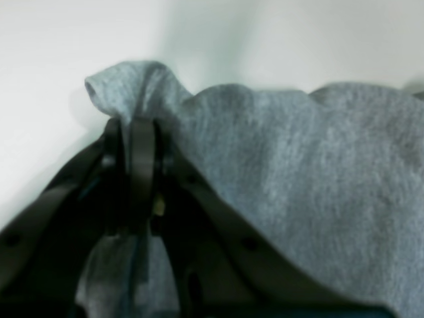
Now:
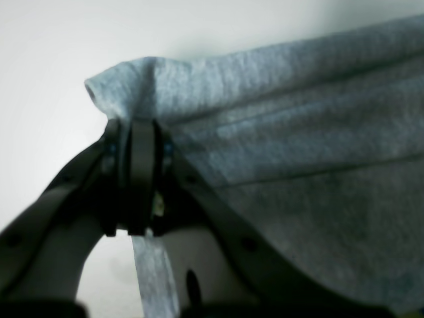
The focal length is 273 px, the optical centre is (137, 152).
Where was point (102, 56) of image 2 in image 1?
hidden
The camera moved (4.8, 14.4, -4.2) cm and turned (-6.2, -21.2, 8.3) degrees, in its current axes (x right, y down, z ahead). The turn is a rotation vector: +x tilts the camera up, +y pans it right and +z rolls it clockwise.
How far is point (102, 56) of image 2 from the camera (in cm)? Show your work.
Match in image 1: hidden, so can't triangulate
Depth by eye ≈ 20.5 cm
